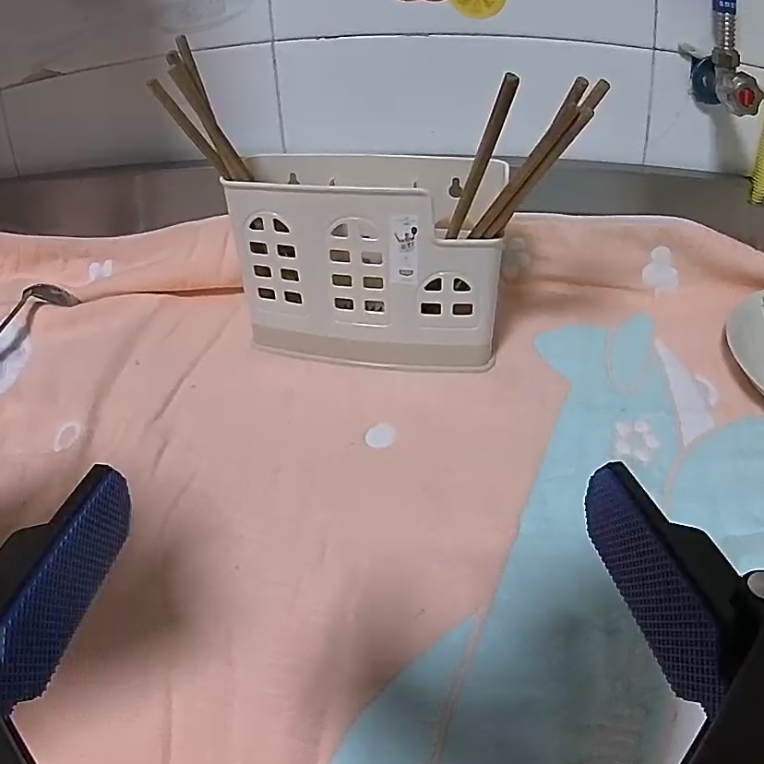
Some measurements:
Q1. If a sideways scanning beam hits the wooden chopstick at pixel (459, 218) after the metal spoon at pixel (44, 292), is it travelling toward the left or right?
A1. right

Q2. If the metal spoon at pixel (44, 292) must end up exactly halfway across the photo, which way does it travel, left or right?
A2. right

